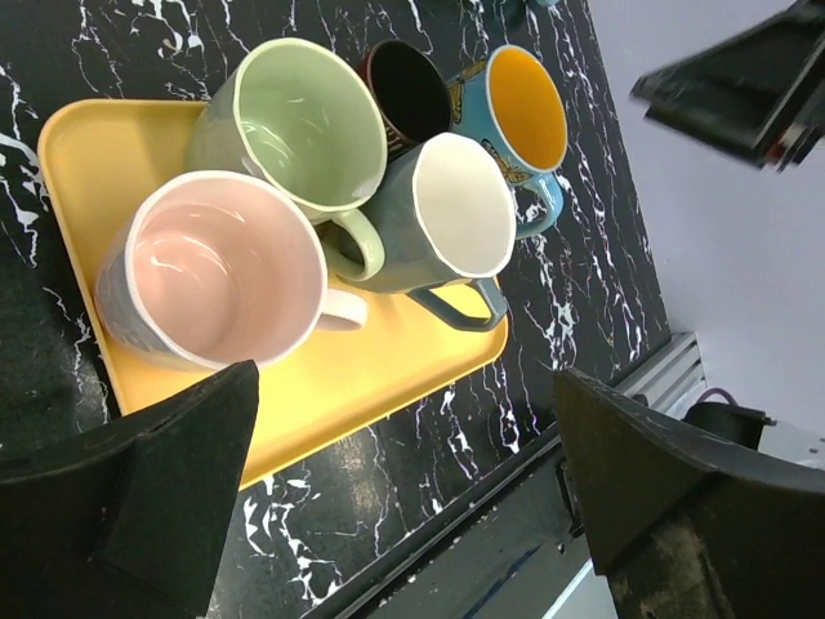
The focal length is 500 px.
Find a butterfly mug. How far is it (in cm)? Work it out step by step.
Pixel: (505, 102)
Edges: (476, 62), (562, 206)
Span in pixels = √((562 - 476)² + (206 - 62)²) = 168 px
Physical span ≈ 11.5 cm
Distance = focal length × physical span / span in pixels = 500 × 11.5 / 168 = 34.2 cm
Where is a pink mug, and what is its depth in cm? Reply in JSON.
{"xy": [213, 276], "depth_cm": 28.8}
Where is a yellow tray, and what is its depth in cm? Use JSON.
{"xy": [107, 154], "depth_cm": 26.5}
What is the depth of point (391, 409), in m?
0.357
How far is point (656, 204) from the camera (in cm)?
71.5
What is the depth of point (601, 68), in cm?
66.5
